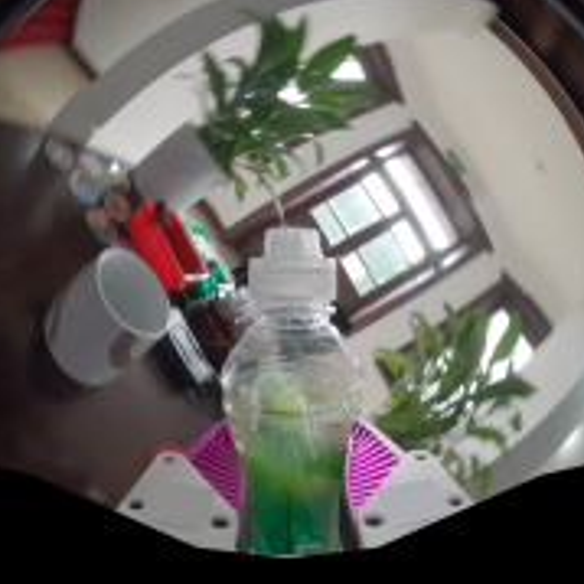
(1) Is point 350,213 set back farther from the camera than point 86,353? Format: JSON
Solution: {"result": true}
(2) Locate a white cup with one point. Format: JSON
Solution: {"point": [128, 292]}
(3) Which of these is closer to the viewer: the red container or point 197,425? Format: JSON
Solution: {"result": "point 197,425"}
(4) Give the pixel coordinates of a white mug. Format: JSON
Solution: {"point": [76, 334]}
